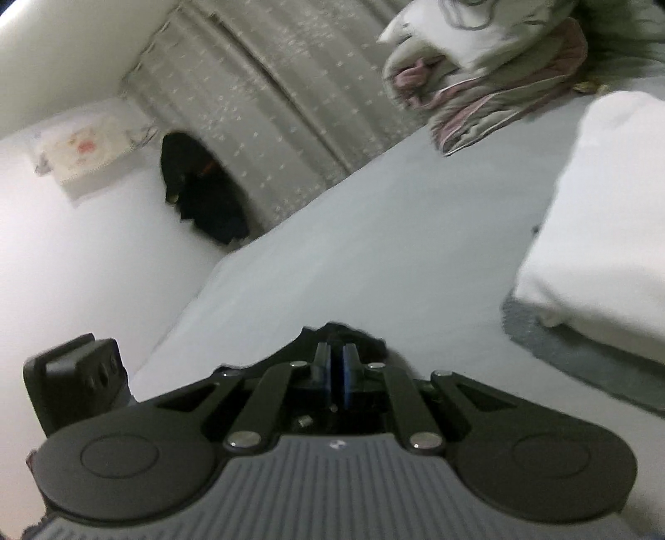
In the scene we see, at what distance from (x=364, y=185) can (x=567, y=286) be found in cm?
82.9

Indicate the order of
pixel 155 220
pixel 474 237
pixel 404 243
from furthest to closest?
1. pixel 155 220
2. pixel 404 243
3. pixel 474 237

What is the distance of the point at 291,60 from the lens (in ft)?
5.95

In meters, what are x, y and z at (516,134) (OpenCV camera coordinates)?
(0.303, -0.241, 0.413)

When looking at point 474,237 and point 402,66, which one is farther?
point 402,66

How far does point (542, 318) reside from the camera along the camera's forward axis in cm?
13.3

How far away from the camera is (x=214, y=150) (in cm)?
233.9

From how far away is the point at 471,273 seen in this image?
256 millimetres

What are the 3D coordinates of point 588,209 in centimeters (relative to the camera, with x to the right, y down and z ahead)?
(11.8, -3.2, 10.6)

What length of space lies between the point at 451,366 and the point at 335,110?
2184mm

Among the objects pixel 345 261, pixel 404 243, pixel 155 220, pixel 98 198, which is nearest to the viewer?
pixel 404 243

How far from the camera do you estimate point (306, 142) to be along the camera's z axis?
2.17 m

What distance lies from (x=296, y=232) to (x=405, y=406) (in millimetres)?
972

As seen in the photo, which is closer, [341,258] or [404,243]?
[404,243]

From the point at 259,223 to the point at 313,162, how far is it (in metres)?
0.75

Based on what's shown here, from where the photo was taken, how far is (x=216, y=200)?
7.614 feet

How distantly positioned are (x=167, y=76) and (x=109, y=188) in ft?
3.69

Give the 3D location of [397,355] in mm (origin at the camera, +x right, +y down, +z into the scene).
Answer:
(50, 64, 245)

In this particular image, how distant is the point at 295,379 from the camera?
0.324 feet

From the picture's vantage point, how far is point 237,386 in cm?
8.3

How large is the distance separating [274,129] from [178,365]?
1.99 meters

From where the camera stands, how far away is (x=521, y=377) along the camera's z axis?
0.497 ft
